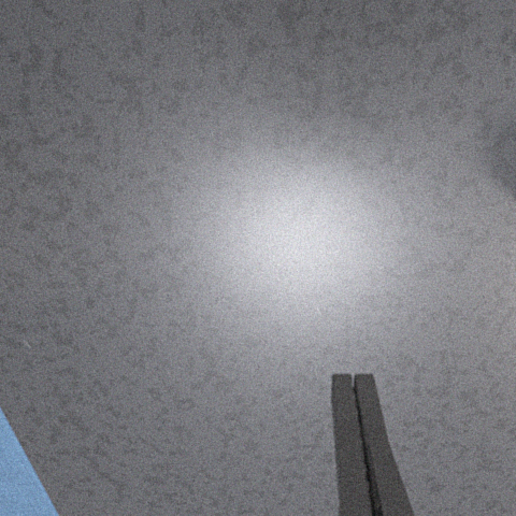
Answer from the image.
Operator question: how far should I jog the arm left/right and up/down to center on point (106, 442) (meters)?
left 0.165 and down 0.166
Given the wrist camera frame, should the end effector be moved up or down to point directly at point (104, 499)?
down
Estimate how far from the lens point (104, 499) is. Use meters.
0.319
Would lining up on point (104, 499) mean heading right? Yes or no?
No
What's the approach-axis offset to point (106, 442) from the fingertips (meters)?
0.128
